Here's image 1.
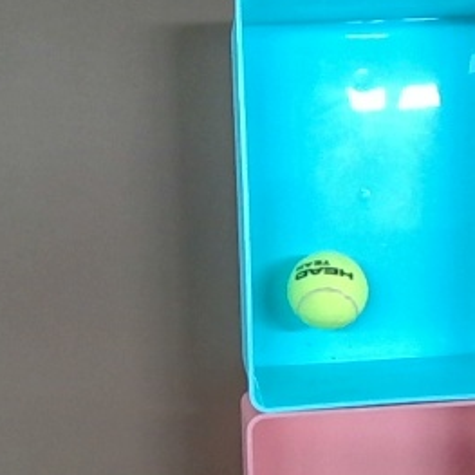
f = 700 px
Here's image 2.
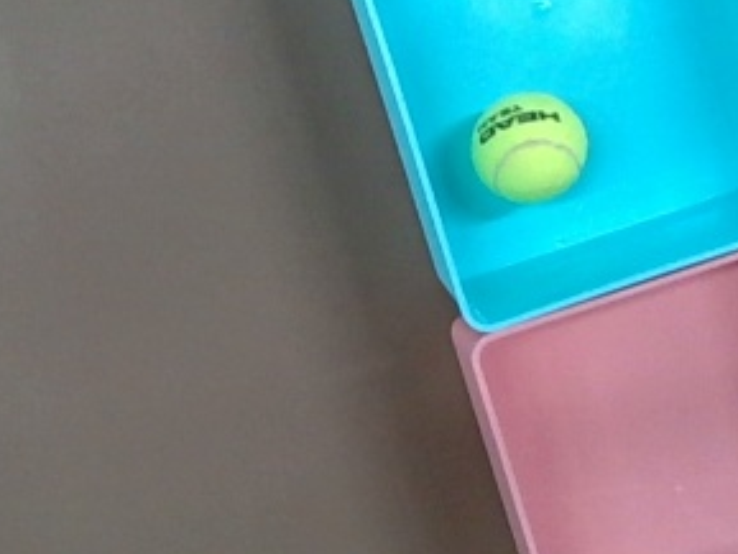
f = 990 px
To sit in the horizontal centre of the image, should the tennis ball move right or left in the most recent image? Left
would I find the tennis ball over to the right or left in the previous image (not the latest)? Right
